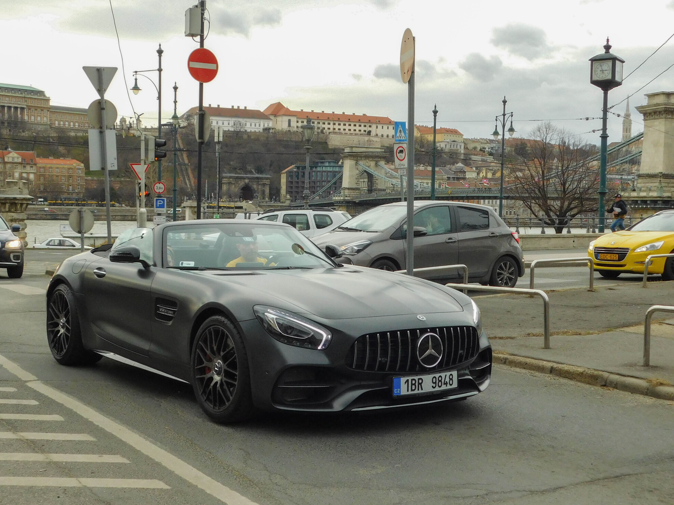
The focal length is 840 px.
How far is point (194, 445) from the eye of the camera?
475 centimetres

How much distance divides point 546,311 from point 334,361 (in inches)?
138

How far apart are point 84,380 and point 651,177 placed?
67.2m

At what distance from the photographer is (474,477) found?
4.20 m

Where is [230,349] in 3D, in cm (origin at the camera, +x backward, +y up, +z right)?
(-511, -59, -64)

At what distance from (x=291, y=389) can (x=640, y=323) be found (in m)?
5.94

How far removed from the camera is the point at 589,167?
212 ft

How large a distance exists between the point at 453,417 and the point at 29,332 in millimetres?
5786

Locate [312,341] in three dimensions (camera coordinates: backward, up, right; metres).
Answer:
(-4.82, -0.51, -0.14)

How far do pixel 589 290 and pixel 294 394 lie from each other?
904 cm

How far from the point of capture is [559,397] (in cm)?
609

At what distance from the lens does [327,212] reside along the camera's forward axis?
19836 mm

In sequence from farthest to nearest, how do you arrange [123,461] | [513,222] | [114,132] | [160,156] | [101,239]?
[101,239] > [513,222] > [160,156] > [114,132] > [123,461]

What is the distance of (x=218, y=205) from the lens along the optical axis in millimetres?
53710

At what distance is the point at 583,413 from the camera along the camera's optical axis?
18.4 feet

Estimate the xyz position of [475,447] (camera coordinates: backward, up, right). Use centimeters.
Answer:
(-475, -111, 79)

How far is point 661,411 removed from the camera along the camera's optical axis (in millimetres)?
5675

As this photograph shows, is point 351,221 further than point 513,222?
No

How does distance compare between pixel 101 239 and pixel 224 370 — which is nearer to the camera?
pixel 224 370

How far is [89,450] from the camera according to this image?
462 centimetres

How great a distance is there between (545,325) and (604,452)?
3.10m

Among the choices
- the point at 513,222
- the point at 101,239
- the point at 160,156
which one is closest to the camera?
the point at 160,156
